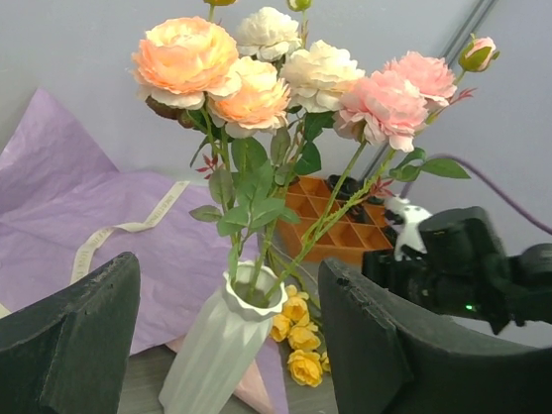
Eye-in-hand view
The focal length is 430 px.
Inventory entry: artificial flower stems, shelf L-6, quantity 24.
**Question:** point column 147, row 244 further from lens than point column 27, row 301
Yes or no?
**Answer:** yes

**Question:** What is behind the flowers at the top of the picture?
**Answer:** There is a plain, light grey wall-like surface behind them.

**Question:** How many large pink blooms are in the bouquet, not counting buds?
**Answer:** Two pink blooms.

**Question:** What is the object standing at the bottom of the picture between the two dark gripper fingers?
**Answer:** It is a white ribbed vase holding a bunch of flowers.

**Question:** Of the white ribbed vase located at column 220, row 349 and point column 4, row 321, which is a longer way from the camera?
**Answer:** white ribbed vase located at column 220, row 349

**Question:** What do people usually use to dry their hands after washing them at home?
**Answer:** A towel

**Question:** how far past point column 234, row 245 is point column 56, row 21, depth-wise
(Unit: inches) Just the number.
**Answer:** 9.0

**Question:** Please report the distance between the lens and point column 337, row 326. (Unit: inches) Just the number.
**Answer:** 4.7

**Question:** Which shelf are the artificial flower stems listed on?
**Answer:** Shelf L-6

